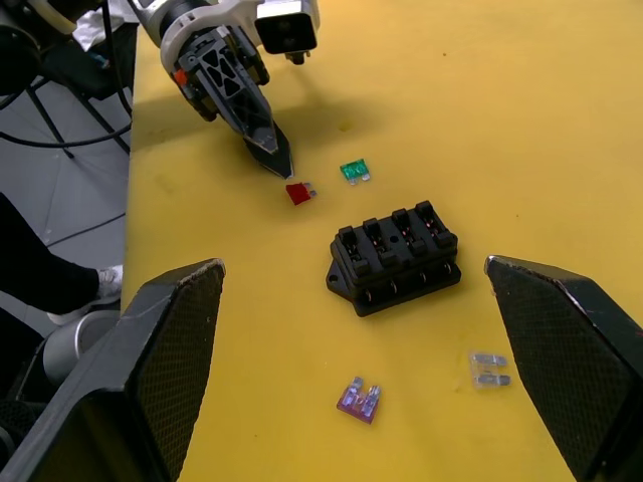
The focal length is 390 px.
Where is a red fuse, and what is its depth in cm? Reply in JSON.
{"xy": [299, 191], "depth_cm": 28.3}
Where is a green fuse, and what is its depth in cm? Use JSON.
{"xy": [356, 170], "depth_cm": 29.0}
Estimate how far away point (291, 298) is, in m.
0.24
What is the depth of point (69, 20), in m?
0.32
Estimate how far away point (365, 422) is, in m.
0.19
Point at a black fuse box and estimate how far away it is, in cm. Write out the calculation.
Position in the image: (394, 260)
Edge pixels: (326, 282), (455, 236)
Apparent span = sqrt((455 - 326)^2 + (282 - 236)^2) = 137 px
Real span: about 7.7 cm
Depth = focal length * real span / apparent span = 390 * 7.7 / 137 = 21.9 cm
